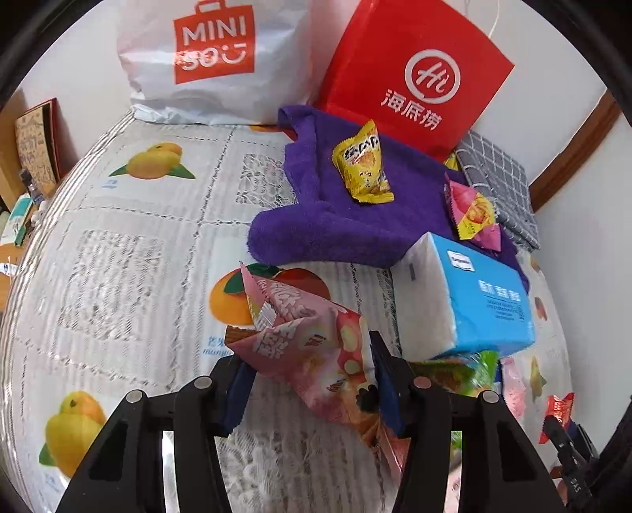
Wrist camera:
<question>What's the spatial distance between the spot at pixel (x=482, y=236) and the spot at pixel (x=270, y=480)?
A) 73.8cm
B) 34.6cm
C) 157.3cm</question>
<answer>B)</answer>
<question>What's the spatial distance between the spot at pixel (x=175, y=364) and the spot at pixel (x=126, y=374)?
A) 3.3cm
B) 9.4cm
C) 5.6cm</question>
<answer>A)</answer>
<question>What's the spatial distance between the spot at pixel (x=343, y=359) and the spot at pixel (x=279, y=88)?
A) 87.6cm
B) 154.5cm
C) 28.2cm
D) 49.7cm</question>
<answer>C)</answer>
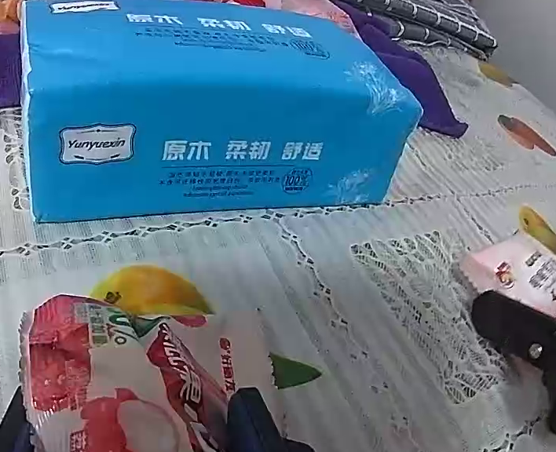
<question>What's the spatial distance between the spot at pixel (x=217, y=49) and the spot at pixel (x=438, y=448)?
A) 4.2cm
B) 7.9cm
C) 15.0cm
D) 28.6cm</question>
<answer>C)</answer>
<question>What's the spatial distance between the spot at pixel (x=137, y=362) and the spot at pixel (x=493, y=158)?
A) 50.2cm
B) 84.2cm
C) 29.9cm
D) 17.8cm</question>
<answer>C)</answer>
<question>What's the spatial distance between the spot at pixel (x=194, y=361) and the spot at pixel (x=389, y=327)?
A) 8.7cm
B) 2.5cm
C) 4.6cm</question>
<answer>A)</answer>
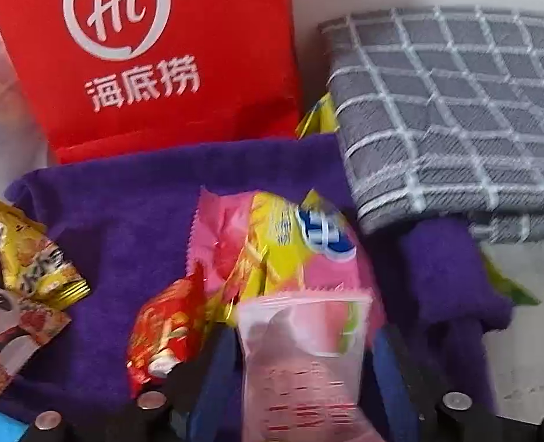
<question>What's the spatial distance between the spot at pixel (x=526, y=221) and the spot at pixel (x=514, y=194)?
A) 3.1cm
B) 5.3cm</question>
<answer>A)</answer>
<question>What's the spatial distance between the spot at pixel (x=348, y=265) and the spot at pixel (x=241, y=83)?
A) 15.5cm
B) 9.6cm</question>
<answer>A)</answer>
<question>What's the spatial distance between the spot at pixel (x=381, y=244) and the spot at pixel (x=204, y=4)?
A) 18.3cm
B) 12.5cm</question>
<answer>A)</answer>
